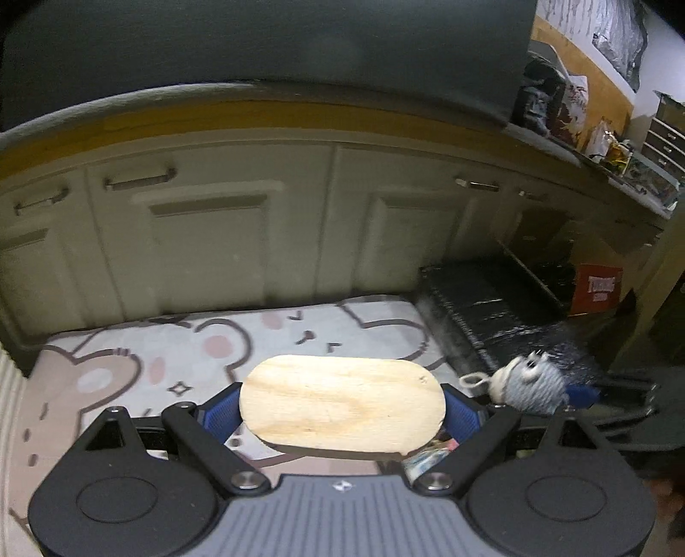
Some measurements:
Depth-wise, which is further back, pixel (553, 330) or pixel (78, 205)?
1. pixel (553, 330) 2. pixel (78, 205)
1. pixel (553, 330)

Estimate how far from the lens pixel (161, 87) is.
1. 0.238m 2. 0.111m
1. 0.238m

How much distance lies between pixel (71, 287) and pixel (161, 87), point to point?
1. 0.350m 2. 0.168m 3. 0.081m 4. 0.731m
1. 0.350m

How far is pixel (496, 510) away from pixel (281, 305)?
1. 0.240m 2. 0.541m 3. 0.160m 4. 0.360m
2. 0.541m

